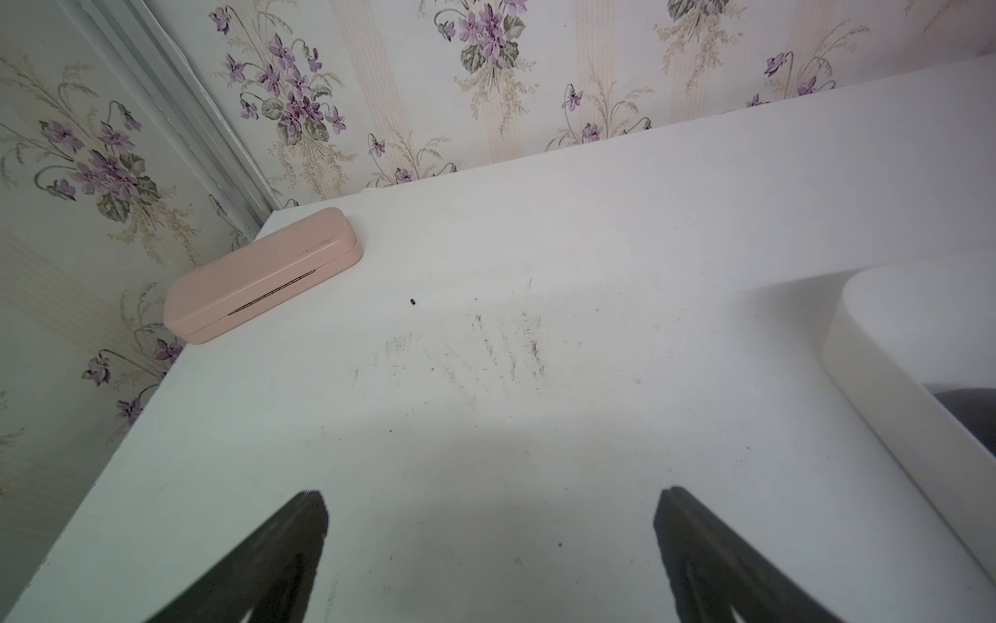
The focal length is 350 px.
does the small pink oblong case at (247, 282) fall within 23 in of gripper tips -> yes
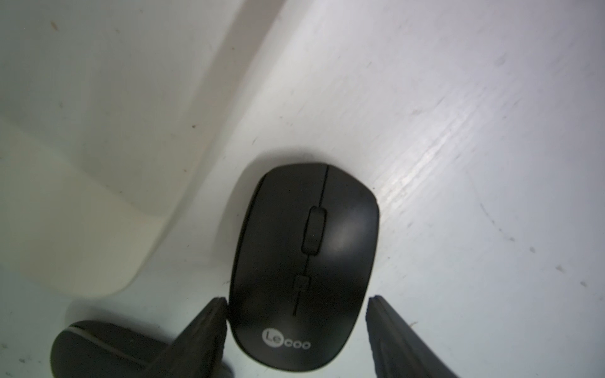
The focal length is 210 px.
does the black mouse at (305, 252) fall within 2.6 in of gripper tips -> yes
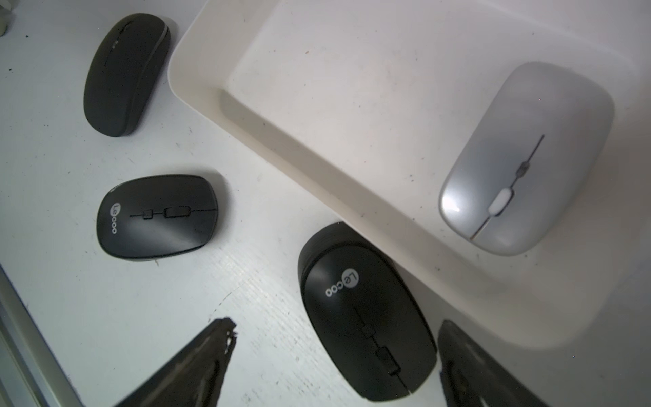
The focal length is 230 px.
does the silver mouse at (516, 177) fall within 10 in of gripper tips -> yes
